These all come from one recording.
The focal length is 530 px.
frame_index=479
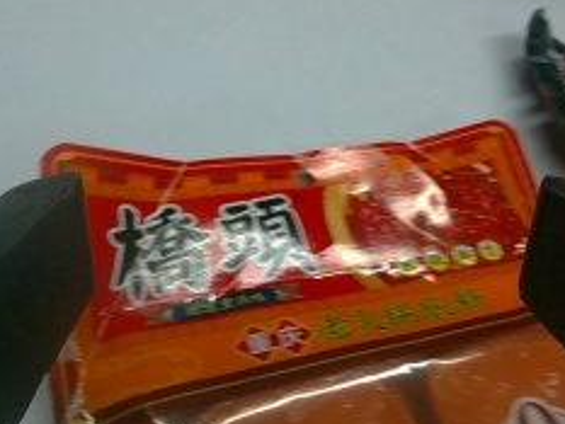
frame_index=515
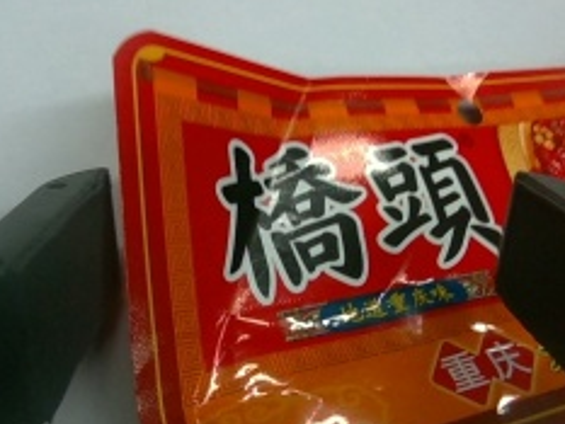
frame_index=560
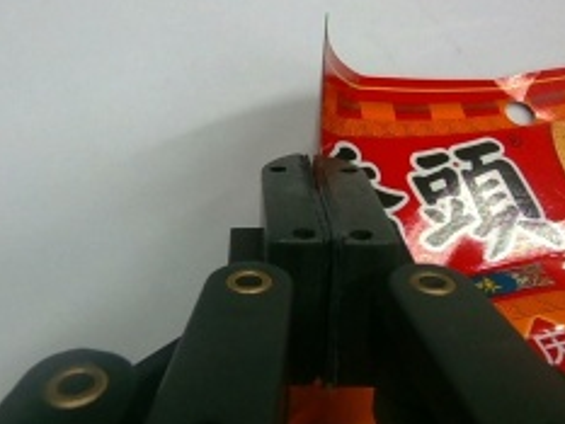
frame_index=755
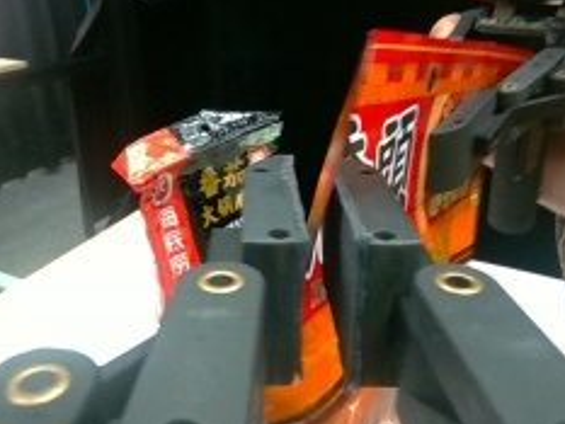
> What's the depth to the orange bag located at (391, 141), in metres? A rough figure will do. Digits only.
0.15
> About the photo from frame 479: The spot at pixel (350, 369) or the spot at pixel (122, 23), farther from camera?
spot at pixel (122, 23)
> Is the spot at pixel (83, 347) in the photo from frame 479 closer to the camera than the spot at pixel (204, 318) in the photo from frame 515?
No
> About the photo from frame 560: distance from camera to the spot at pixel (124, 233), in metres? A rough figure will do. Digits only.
0.11
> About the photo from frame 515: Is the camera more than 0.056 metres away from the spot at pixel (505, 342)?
Yes
